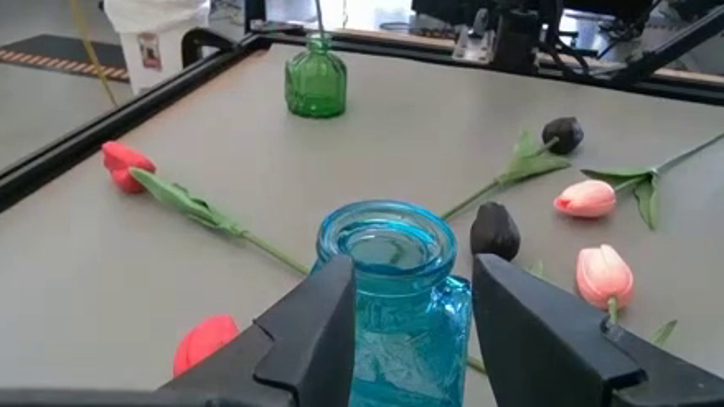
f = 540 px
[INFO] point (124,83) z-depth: 120 in
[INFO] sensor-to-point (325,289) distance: 3 in
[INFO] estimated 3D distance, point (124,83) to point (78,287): 120 in
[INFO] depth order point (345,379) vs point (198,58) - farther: Point (198,58)
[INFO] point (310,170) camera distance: 19 in
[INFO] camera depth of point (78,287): 13 in
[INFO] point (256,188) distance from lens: 18 in
